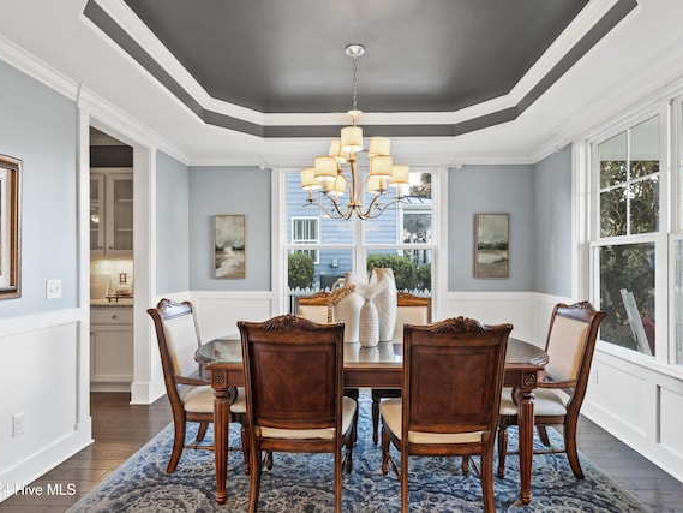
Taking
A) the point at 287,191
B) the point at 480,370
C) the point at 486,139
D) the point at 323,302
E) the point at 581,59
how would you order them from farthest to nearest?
the point at 287,191 → the point at 486,139 → the point at 323,302 → the point at 581,59 → the point at 480,370

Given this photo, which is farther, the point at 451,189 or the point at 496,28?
the point at 451,189

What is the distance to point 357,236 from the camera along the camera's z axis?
5.20 meters

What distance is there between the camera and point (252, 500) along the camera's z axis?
2.20 m

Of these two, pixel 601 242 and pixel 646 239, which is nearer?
pixel 646 239

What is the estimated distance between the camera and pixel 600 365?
3524mm

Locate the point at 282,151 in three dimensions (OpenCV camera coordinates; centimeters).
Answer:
(-62, -111, 484)

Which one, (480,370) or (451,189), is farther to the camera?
(451,189)

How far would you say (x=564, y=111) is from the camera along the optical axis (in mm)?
3566

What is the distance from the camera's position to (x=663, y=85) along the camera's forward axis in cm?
279

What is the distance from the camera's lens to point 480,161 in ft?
16.3

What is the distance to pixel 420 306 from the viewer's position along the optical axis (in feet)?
11.5

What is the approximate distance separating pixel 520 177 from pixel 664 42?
99.8 inches

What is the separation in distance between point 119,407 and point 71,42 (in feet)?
9.68

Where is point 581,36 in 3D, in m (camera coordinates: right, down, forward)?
(1.43, -1.31, 2.68)

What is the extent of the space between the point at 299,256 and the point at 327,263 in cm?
33

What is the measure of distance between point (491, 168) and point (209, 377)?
12.5ft

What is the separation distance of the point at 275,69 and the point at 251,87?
1.42 ft

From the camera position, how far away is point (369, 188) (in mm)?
3192

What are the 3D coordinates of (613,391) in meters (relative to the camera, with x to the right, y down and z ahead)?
(2.03, 1.00, 3.34)

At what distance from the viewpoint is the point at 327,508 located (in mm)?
2330

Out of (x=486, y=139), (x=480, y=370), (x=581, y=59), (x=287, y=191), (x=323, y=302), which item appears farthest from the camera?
(x=287, y=191)

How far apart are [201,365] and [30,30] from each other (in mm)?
1965
